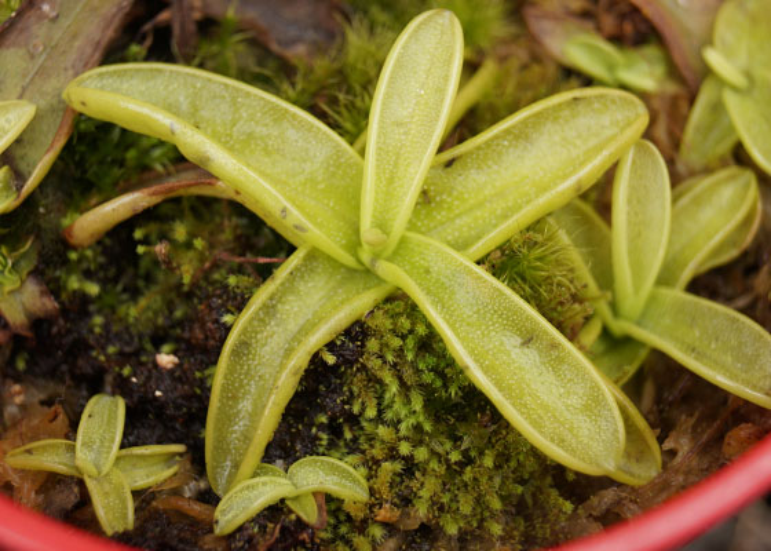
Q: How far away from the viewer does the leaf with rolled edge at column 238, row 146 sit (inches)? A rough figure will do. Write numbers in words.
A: Three inches.
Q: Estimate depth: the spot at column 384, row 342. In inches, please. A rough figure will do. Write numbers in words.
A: Three inches.
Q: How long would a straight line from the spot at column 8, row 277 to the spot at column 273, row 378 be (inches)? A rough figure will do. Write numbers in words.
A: One inch.
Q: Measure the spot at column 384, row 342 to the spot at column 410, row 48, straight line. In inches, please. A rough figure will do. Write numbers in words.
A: One inch.
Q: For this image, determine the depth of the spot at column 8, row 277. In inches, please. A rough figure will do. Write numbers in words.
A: Three inches.
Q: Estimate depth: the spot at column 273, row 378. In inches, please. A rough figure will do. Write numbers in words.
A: Three inches.
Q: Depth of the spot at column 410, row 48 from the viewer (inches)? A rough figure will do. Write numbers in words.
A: Three inches.
